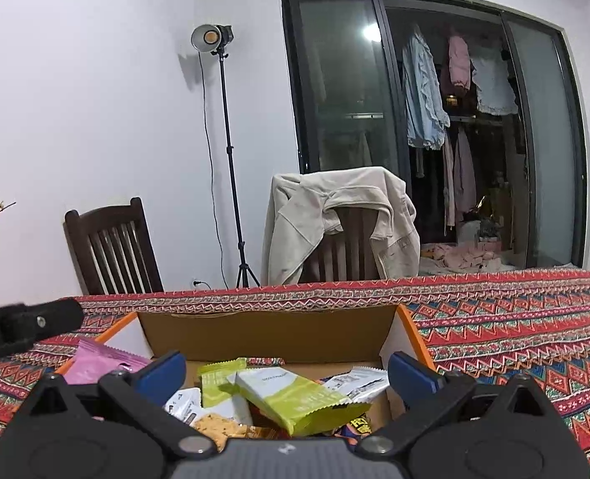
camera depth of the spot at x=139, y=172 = 1156 millimeters
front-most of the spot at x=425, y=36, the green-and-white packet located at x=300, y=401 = the green-and-white packet located at x=300, y=401
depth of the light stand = 1713 millimeters
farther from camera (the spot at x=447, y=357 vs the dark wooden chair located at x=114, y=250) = the dark wooden chair located at x=114, y=250
